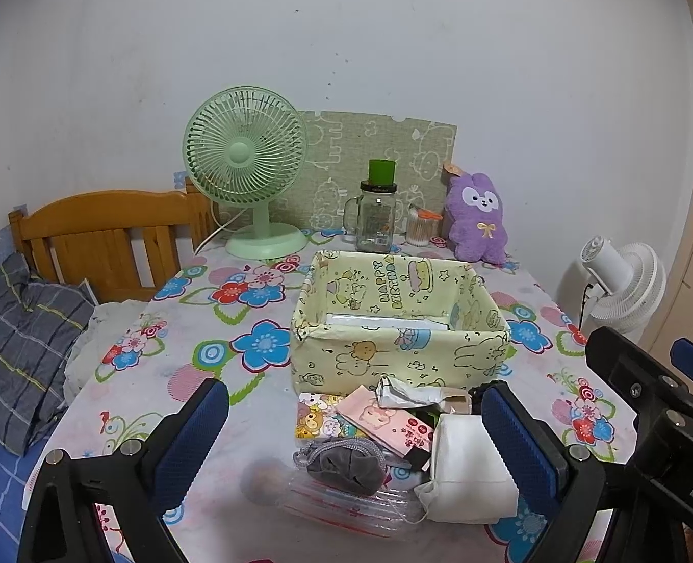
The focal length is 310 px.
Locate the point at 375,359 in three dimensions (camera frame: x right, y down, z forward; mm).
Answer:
(24, 66, 259)

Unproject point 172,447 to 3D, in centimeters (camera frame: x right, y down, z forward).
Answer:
(-4.7, 4.4, 6.6)

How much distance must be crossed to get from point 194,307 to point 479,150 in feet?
2.23

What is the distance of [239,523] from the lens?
174 mm

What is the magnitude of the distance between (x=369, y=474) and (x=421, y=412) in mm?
92

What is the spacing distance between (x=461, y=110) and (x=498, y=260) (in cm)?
35.5

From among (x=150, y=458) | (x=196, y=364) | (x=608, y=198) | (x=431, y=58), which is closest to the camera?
(x=150, y=458)

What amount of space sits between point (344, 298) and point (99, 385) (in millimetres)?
329

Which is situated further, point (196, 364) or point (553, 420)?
point (196, 364)

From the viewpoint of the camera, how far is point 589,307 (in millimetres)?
668

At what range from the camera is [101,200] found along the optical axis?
0.65m

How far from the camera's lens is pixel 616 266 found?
23.07 inches

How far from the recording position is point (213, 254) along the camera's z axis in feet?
1.94

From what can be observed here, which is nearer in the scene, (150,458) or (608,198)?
(150,458)

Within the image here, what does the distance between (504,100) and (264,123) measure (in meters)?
0.56

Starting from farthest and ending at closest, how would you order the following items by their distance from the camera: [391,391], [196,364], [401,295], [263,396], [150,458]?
1. [401,295]
2. [196,364]
3. [263,396]
4. [391,391]
5. [150,458]

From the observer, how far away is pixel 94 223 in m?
0.68

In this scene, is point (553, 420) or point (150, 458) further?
point (553, 420)

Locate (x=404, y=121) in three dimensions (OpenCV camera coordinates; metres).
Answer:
(0.127, -0.358, 0.628)

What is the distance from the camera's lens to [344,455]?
0.19m

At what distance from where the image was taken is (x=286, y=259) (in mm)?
586

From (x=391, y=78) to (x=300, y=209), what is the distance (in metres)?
0.37

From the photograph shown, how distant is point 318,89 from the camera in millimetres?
594
